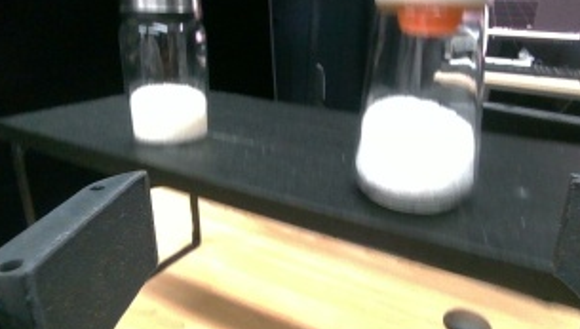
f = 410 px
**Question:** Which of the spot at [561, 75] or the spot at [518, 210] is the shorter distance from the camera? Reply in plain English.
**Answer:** Of the two, the spot at [561, 75] and the spot at [518, 210], the one nearest the camera is the spot at [518, 210].

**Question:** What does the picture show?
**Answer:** Two clear glass containers of white material stand on a black raised shelf above a light wooden surface, with dark gripper parts at the edges.

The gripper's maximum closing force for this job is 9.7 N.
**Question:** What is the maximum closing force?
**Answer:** 9.7 N

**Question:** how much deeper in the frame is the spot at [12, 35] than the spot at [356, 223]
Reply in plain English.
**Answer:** Relative to the camera, the spot at [12, 35] is deeper than the spot at [356, 223] by 95.1 cm.

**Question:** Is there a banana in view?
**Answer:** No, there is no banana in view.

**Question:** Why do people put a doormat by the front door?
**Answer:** People use it to wipe dirt and water off their shoes before going inside.

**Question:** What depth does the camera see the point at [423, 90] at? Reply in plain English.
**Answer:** The camera depth at the point at [423, 90] is 19.6 cm.

